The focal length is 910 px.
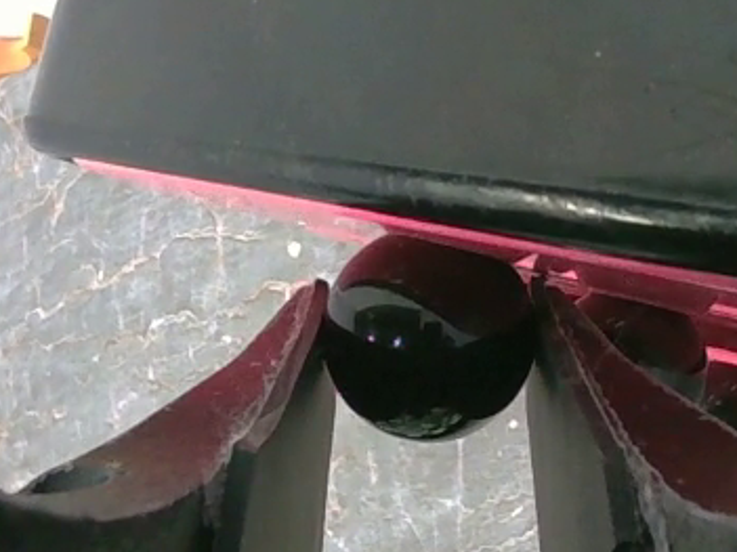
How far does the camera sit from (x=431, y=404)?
126 millimetres

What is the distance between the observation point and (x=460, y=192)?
9.3 centimetres

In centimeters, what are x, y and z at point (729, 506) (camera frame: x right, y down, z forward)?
(2.6, 1.7, 6.5)

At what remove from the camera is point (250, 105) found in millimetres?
119

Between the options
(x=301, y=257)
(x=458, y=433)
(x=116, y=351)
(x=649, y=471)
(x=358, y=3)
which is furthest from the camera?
(x=116, y=351)

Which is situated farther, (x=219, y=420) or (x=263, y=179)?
(x=263, y=179)

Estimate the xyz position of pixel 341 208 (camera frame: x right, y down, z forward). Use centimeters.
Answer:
(-0.3, -0.8, 10.9)

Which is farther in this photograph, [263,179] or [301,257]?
[301,257]

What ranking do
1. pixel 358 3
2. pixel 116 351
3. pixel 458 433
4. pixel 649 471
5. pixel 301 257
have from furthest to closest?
pixel 116 351
pixel 301 257
pixel 458 433
pixel 358 3
pixel 649 471

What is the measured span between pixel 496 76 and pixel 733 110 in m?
0.03

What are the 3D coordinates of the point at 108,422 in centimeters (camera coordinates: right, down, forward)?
(-12.9, 7.3, 47.4)

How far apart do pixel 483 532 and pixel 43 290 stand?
342 mm

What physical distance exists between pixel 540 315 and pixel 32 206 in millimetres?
510

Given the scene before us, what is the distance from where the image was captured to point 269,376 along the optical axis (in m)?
0.10

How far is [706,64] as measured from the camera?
75mm

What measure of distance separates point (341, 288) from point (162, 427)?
0.144 ft

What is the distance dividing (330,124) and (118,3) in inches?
2.44

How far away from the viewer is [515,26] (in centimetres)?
9.0

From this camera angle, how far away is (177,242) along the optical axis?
1.506ft

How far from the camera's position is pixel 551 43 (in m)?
0.09

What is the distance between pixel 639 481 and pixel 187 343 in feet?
1.25

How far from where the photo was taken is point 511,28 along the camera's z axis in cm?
9.0

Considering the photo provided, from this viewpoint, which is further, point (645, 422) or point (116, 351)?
point (116, 351)
